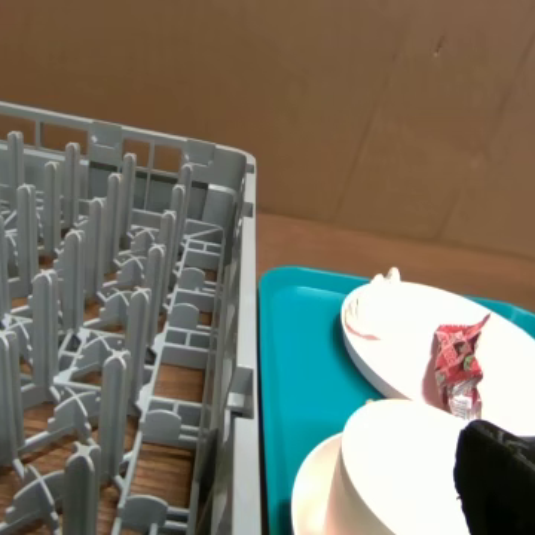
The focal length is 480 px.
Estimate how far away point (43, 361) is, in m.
0.283
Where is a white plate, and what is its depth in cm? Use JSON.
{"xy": [525, 387], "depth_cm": 38.3}
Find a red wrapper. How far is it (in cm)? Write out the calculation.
Location: (458, 373)
Endpoints: (435, 363), (478, 367)
Apparent size = sqrt((478 - 435)^2 + (367 - 363)^2) = 43 px
Real size: about 3.0 cm
Distance from the camera = focal length * real size / apparent size = 480 * 3.0 / 43 = 33.5 cm
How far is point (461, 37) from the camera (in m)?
0.512
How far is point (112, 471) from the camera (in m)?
0.246
